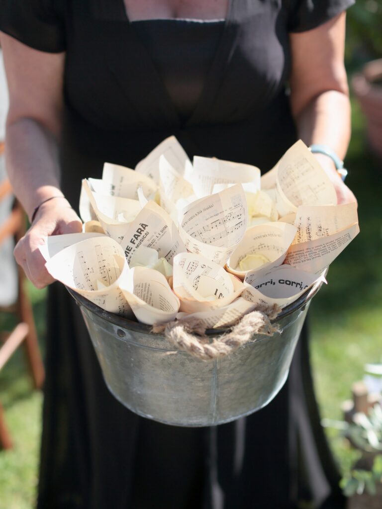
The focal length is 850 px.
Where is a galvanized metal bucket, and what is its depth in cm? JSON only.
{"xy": [187, 374], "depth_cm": 106.5}
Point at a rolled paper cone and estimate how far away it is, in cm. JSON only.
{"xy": [261, 249], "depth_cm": 109.2}
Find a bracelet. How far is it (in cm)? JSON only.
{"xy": [332, 156], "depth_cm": 126.6}
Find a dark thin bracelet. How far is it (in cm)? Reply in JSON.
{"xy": [42, 204], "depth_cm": 120.0}
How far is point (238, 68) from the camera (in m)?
1.292
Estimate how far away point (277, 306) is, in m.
1.005
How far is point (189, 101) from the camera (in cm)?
132.8
